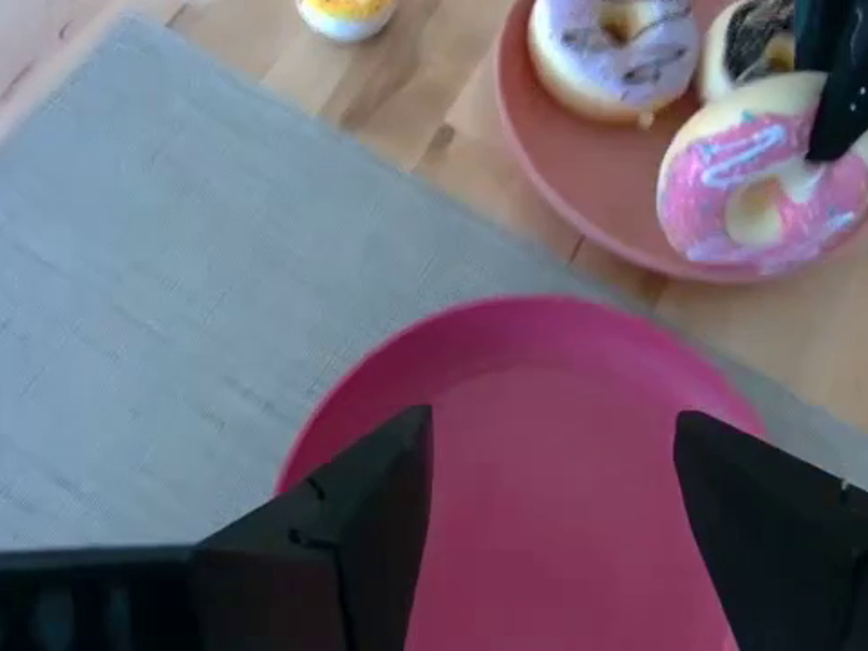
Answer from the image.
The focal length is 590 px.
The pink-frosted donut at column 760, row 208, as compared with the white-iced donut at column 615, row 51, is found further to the right in the image.
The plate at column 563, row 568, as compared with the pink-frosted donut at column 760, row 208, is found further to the left in the image.
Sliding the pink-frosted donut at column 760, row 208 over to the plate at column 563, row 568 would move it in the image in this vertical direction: down.
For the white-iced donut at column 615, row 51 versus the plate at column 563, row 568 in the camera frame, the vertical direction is up.
